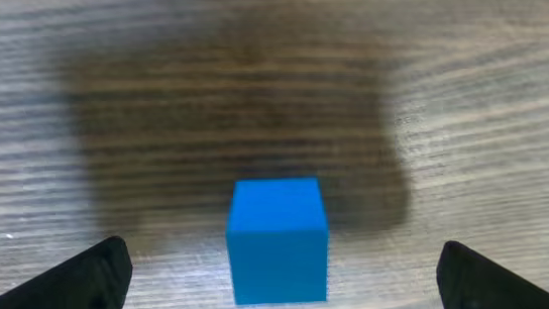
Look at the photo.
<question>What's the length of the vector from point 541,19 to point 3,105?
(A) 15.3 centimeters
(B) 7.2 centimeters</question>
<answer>A</answer>
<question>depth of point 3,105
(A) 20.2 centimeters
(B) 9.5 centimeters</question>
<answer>B</answer>
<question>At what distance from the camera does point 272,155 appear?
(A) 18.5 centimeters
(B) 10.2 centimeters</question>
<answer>B</answer>
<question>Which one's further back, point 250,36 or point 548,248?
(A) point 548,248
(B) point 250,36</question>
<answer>A</answer>
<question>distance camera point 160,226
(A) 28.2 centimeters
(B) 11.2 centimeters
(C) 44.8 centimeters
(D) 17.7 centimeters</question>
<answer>B</answer>
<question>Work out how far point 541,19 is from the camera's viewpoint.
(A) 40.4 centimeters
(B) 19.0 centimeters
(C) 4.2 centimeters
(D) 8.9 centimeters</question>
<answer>D</answer>
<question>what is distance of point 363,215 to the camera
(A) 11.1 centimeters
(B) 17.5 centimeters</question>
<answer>A</answer>
